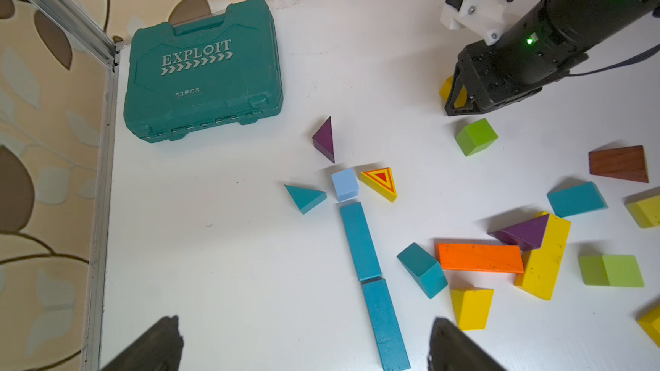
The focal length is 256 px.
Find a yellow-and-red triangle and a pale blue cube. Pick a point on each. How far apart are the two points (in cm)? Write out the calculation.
Yellow-and-red triangle: pixel (380, 182), depth: about 32.8 cm
Pale blue cube: pixel (346, 184), depth: about 33.2 cm
Gap in the image plane: about 4.3 cm
Depth gap = 33.2 - 32.8 = 0.4 cm
Straight-line distance = sqrt(gap in the image plane^2 + depth gap^2) = sqrt(4.3^2 + 0.4^2) = 4.3 cm
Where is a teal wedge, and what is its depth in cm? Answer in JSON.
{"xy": [306, 197], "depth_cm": 33.6}
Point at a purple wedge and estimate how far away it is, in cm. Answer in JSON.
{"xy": [325, 138], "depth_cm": 35.7}
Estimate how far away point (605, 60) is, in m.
0.356
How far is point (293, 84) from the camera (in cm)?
42.7
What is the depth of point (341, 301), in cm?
32.0
